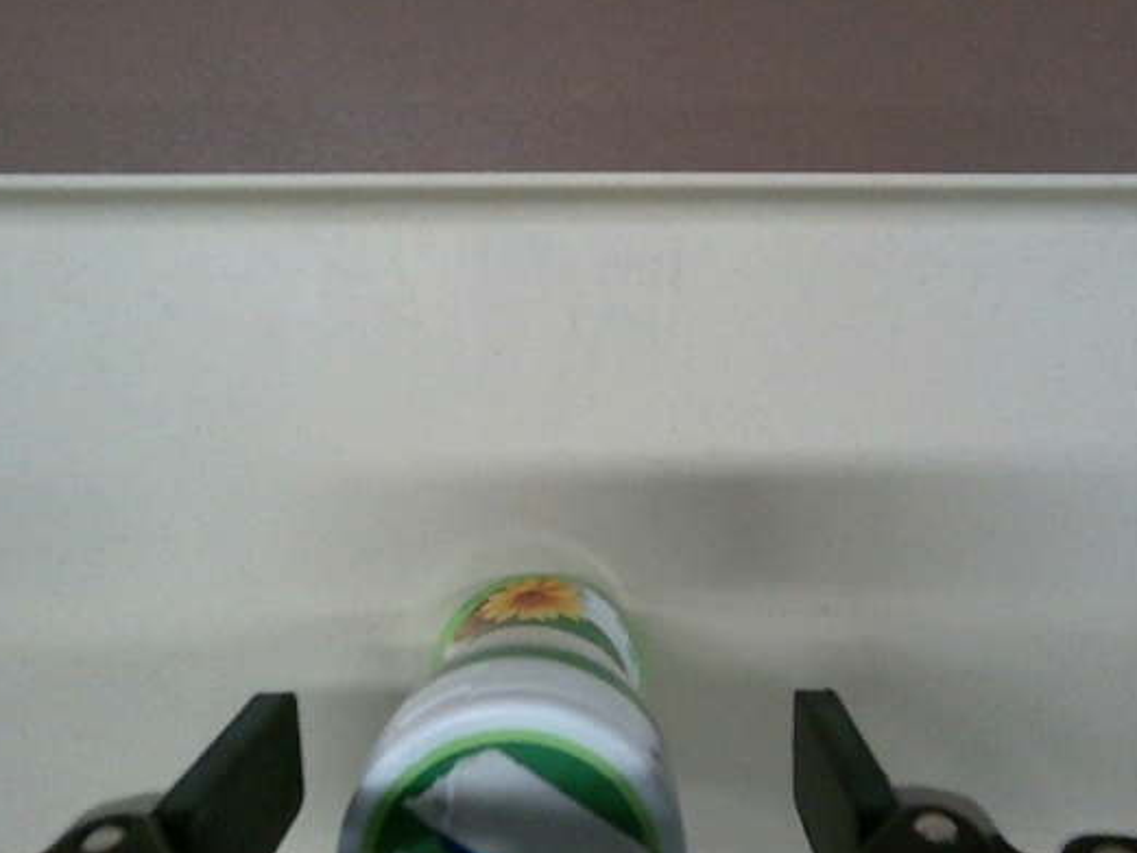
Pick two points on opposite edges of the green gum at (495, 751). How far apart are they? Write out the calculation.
Real size: about 4.6 cm
Edges: (372, 751), (664, 751)
Size in the image = 664 - 372 = 292 px
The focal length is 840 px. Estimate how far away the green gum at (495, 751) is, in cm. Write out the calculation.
Depth = focal length * real size / size in the image = 840 * 4.6 / 292 = 13.2 cm
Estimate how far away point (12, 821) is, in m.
0.211
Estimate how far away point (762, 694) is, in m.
0.216
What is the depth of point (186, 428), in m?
0.207
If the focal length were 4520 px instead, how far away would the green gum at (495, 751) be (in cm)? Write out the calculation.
Depth = focal length * real size / size in the image = 4520 * 4.6 / 292 = 71.2 cm
